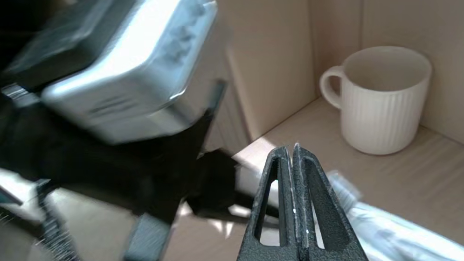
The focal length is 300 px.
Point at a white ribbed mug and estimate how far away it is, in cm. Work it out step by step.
Pixel: (384, 74)
Endpoints: (361, 50), (409, 143)
Size in the image = √((409 − 361)² + (143 − 50)²) = 105 px
Real size ≈ 12.1 cm
Depth = focal length × real size / size in the image = 300 × 12.1 / 105 = 34.6 cm
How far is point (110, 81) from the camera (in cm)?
7.1
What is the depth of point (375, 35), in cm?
35.6
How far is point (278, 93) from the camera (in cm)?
39.9
